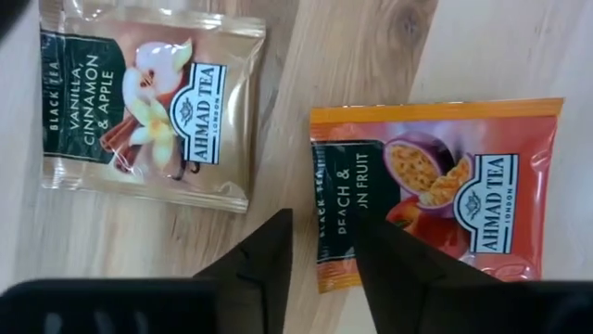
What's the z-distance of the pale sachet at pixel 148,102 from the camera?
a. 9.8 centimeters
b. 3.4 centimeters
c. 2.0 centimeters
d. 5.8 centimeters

a

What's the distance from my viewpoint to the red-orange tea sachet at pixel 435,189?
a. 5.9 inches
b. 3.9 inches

b

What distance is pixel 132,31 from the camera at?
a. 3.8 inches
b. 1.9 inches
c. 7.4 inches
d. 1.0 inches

a

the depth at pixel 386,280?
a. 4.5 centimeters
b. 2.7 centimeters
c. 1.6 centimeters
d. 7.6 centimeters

d

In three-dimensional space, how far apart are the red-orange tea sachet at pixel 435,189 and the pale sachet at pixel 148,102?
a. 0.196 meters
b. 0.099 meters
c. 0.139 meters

b

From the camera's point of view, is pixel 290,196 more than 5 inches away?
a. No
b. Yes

a

